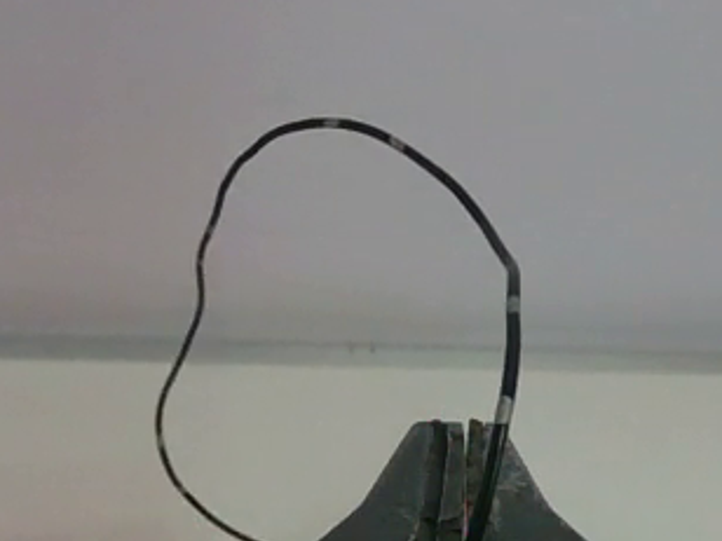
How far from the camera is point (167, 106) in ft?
1.470

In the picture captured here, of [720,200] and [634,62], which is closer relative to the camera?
[634,62]

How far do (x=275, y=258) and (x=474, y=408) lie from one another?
13.6 cm

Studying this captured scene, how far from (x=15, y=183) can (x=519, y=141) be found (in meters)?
0.229

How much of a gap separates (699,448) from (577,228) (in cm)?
15.1

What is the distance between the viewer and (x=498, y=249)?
0.516 meters

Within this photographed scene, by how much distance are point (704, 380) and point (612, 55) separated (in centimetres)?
23.9

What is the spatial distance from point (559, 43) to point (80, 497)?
0.311 metres

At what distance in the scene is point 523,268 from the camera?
0.536 meters

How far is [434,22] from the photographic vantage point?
415 millimetres

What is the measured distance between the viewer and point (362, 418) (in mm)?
549

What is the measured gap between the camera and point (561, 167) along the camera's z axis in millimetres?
480

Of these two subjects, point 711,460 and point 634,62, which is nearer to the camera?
point 634,62

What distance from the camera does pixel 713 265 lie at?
0.539 meters

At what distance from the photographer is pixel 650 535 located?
20.39 inches

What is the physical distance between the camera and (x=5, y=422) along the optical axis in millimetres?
529

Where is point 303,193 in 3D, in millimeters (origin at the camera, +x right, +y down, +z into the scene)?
(-26, -36, 491)

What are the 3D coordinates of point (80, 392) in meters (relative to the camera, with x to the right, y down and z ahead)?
(-0.143, 0.064, 0.544)

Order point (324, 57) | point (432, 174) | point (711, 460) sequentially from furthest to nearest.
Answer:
point (711, 460)
point (432, 174)
point (324, 57)

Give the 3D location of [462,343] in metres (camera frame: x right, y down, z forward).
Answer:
(0.060, 0.042, 0.586)

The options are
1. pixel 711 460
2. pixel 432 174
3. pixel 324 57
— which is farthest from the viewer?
pixel 711 460

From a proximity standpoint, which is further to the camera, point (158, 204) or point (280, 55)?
point (158, 204)

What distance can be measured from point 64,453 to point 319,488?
12.8cm
